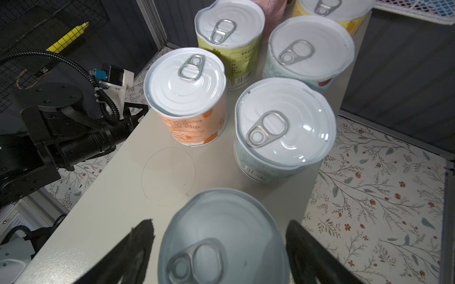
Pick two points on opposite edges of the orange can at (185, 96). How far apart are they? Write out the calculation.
True size: about 7.0 cm
Edge pixels: (145, 97), (225, 96)
Size in the image = sqrt((225 - 145)^2 + (97 - 96)^2) = 80 px
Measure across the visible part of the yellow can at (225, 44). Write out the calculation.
True size: about 6.4 cm
Edge pixels: (198, 44), (259, 44)
Size in the image = 259 - 198 = 61 px
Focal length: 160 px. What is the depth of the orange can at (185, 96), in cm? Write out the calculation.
Depth = focal length * true size / size in the image = 160 * 7.0 / 80 = 14.0 cm
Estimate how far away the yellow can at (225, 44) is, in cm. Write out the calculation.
Depth = focal length * true size / size in the image = 160 * 6.4 / 61 = 16.8 cm
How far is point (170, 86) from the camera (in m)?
0.143
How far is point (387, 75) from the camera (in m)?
0.432
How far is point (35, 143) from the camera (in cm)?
21.8
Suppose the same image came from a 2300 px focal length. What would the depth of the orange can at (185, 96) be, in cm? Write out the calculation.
Depth = focal length * true size / size in the image = 2300 * 7.0 / 80 = 201.2 cm
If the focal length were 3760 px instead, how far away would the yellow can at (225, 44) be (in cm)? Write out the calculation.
Depth = focal length * true size / size in the image = 3760 * 6.4 / 61 = 394.5 cm
